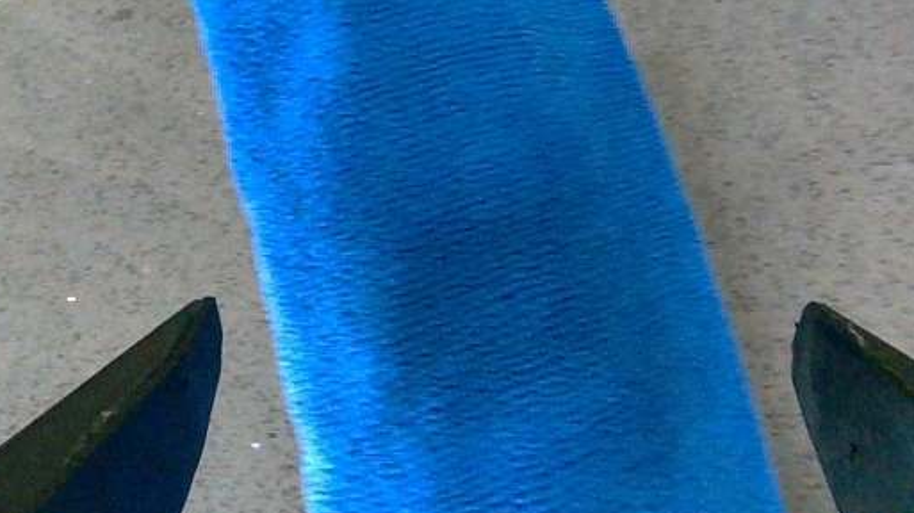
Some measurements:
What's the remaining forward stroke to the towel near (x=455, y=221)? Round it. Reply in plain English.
Looking down the gripper's axis, the fingertips are behind the towel near (x=455, y=221) by 4 centimeters.
